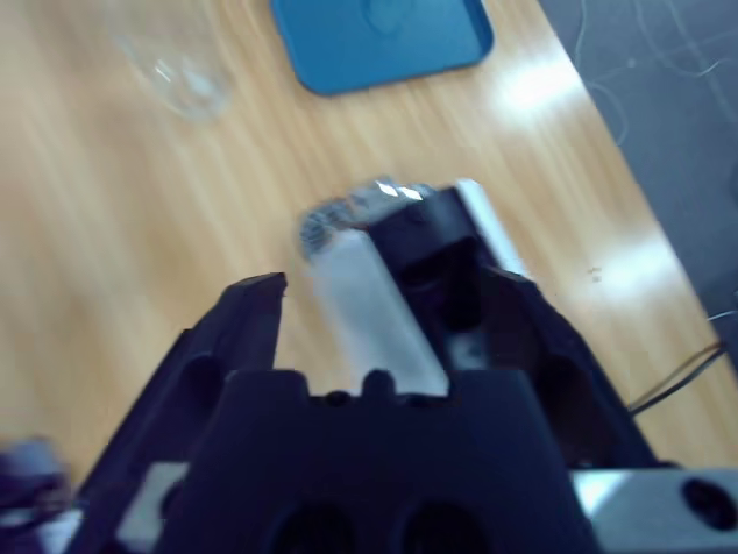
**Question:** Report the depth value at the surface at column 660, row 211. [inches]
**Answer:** 51.2

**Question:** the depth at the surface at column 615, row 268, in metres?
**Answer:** 0.401

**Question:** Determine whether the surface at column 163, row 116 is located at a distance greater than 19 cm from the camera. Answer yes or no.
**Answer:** yes

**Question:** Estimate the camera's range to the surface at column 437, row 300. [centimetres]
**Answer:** 14.6

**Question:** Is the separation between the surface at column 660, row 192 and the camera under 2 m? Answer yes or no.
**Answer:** yes

